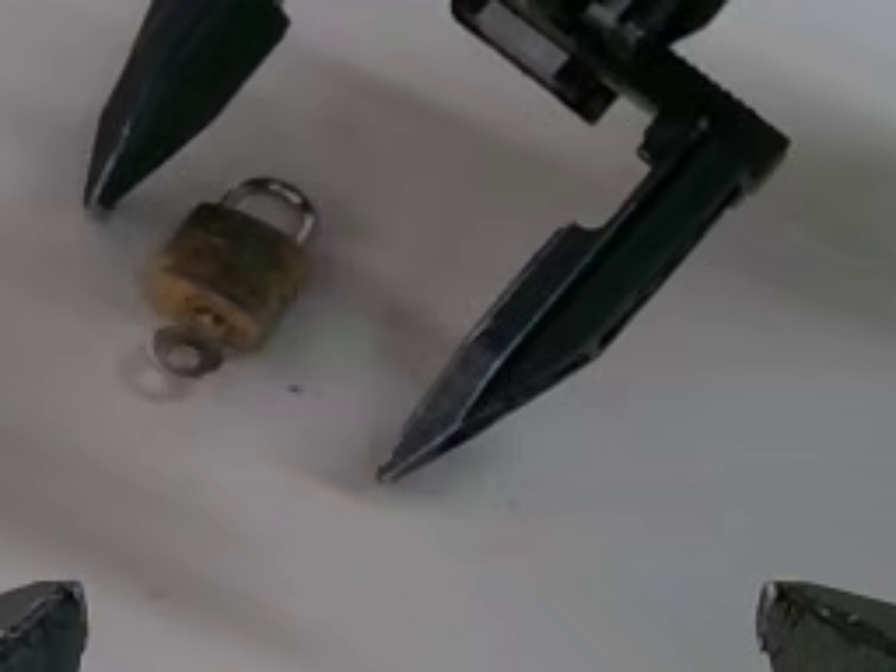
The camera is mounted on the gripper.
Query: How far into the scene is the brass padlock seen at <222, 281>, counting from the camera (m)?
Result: 0.235 m
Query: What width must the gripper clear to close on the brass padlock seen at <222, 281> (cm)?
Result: 2.3 cm
